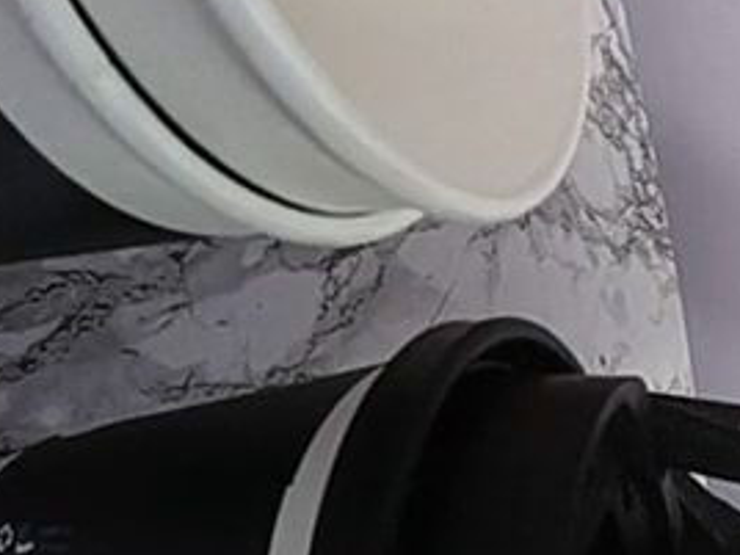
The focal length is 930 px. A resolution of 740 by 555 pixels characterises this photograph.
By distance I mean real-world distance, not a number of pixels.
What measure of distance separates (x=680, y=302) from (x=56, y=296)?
1.683 ft

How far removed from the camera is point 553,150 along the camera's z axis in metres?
0.107

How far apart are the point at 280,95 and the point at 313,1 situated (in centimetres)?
7.9

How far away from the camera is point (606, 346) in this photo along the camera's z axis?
0.479 metres

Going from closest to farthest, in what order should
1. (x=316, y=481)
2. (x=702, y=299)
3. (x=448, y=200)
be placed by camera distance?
(x=448, y=200)
(x=316, y=481)
(x=702, y=299)

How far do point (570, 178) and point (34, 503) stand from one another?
37.6cm

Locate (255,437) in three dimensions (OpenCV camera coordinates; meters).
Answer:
(-0.015, 0.021, 0.118)

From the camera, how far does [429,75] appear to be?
4.80 inches

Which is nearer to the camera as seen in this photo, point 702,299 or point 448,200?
point 448,200

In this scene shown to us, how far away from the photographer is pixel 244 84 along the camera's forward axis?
0.227ft

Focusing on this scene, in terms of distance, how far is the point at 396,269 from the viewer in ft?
1.035

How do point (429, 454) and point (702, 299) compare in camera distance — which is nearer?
point (429, 454)

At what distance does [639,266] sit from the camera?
21.60 inches

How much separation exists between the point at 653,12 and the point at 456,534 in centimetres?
66.2

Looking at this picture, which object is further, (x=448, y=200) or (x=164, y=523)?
(x=164, y=523)

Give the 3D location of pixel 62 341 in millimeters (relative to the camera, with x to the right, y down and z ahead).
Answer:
(-67, 14, 195)

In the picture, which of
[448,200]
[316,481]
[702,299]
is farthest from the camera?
[702,299]

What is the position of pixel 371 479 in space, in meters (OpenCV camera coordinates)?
(0.000, 0.021, 0.097)

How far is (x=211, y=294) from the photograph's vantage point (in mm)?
238

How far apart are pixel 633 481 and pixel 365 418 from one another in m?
0.046

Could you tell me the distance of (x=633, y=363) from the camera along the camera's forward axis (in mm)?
517

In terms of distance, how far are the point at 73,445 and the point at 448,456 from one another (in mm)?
77

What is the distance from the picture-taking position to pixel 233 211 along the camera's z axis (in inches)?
3.34
